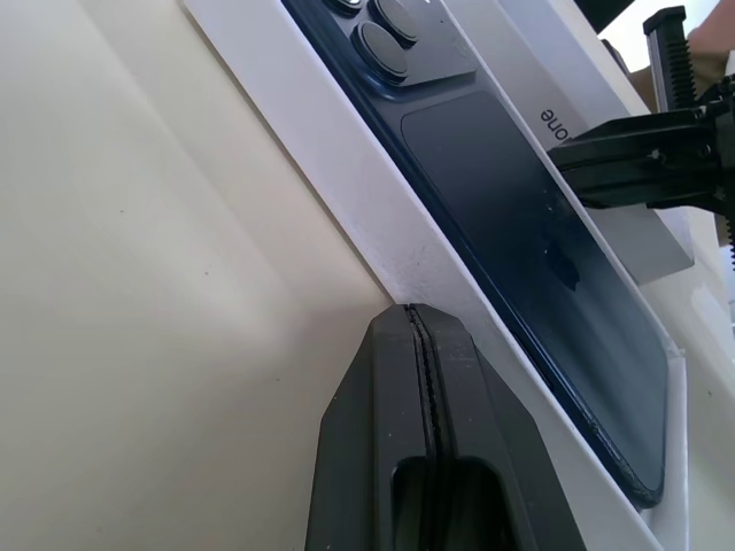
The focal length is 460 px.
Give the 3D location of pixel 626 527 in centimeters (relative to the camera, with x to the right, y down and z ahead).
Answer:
(5.2, 5.0, 8.9)

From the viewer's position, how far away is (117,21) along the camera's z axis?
103mm

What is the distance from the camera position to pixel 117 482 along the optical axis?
6.7 cm

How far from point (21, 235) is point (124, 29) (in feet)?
0.20

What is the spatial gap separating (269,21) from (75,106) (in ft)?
0.14

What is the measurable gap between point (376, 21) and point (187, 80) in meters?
0.05

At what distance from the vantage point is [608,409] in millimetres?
100

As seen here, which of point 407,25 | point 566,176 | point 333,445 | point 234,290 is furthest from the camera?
point 566,176

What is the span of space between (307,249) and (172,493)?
0.188 feet

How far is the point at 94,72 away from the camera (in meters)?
0.09

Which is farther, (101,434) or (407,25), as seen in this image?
(407,25)

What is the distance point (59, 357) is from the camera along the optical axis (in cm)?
6.9

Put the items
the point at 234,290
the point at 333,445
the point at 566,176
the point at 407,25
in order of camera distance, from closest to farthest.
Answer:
the point at 333,445 < the point at 234,290 < the point at 407,25 < the point at 566,176

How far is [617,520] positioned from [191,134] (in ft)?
0.40

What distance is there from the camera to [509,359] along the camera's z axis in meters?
0.09

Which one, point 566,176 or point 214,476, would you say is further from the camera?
point 566,176

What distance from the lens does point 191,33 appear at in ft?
0.37

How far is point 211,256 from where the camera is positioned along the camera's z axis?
0.297ft

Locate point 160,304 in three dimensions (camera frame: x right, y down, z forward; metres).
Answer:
(-0.037, 0.005, 0.080)

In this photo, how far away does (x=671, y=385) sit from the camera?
0.15 metres

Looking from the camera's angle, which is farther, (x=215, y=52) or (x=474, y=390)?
(x=215, y=52)

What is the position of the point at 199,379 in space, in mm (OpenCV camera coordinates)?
(-29, 18, 78)

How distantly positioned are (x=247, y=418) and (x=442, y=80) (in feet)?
0.33
